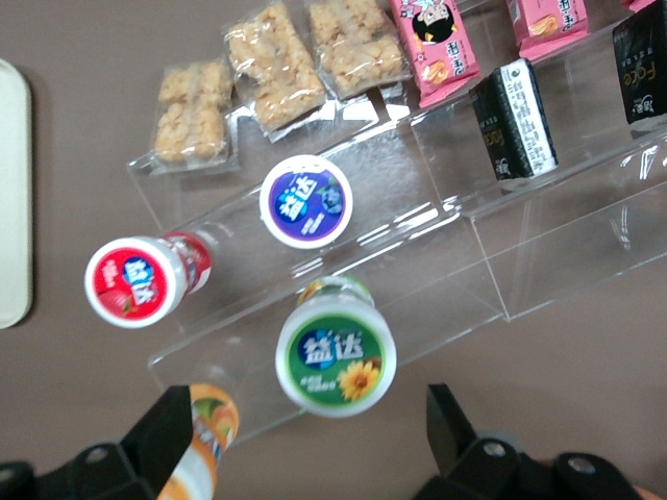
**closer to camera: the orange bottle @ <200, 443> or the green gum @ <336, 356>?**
That's the green gum.

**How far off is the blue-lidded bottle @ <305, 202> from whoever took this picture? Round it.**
0.24 metres.

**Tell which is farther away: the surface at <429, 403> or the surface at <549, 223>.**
The surface at <549, 223> is the more distant one.

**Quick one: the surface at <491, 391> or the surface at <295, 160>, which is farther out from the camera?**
It's the surface at <491, 391>.

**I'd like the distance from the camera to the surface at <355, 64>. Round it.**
Approximately 0.34 metres.

